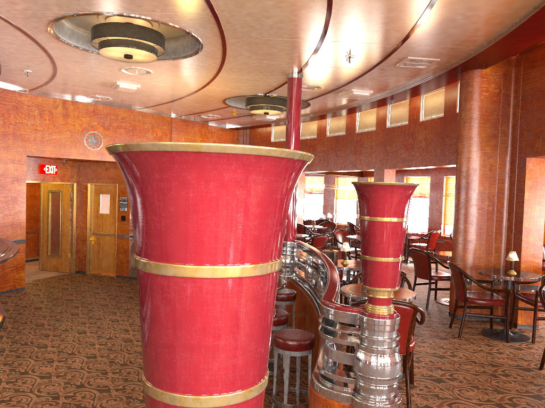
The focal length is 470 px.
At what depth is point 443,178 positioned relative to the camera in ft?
37.2

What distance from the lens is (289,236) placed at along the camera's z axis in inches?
262

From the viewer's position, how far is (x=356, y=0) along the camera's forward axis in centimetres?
403

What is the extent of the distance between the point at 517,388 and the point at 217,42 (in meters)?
4.50

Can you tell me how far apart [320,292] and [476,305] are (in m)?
2.29

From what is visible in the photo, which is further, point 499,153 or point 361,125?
point 361,125

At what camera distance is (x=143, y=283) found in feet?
2.73

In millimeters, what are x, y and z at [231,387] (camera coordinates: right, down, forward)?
(-71, 308, 820)

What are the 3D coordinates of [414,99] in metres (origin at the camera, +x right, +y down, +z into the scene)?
(2.50, -1.96, 8.31)

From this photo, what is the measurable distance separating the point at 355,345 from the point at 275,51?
3.88 m

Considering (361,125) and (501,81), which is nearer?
(501,81)

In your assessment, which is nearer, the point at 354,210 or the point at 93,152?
the point at 93,152

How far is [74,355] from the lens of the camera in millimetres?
5385

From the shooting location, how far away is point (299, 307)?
19.7ft

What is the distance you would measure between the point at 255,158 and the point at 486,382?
4.01 m

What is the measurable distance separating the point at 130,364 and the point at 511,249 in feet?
15.5

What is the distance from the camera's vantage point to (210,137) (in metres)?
11.8

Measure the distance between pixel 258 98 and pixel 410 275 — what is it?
4446 millimetres

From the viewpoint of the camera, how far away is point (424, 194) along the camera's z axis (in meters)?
11.9

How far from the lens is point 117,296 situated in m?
8.32

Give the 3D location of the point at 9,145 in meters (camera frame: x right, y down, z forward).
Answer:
(-4.57, -1.13, 8.21)

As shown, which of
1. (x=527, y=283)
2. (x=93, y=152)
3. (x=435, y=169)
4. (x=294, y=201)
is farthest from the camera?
(x=435, y=169)

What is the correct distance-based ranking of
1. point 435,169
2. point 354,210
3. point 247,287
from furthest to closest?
point 354,210 → point 435,169 → point 247,287
